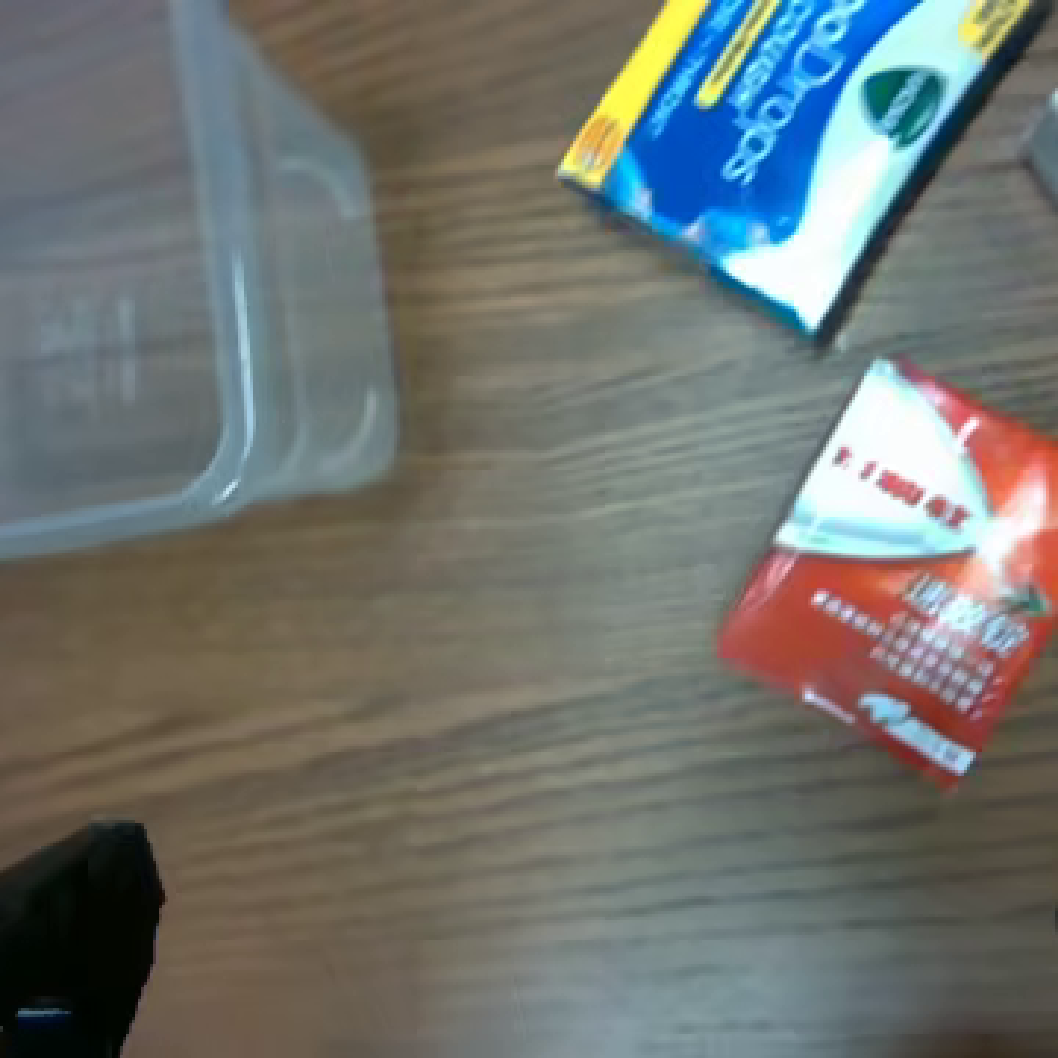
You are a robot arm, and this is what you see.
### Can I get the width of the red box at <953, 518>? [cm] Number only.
6.8

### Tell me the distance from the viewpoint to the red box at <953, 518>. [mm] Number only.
232

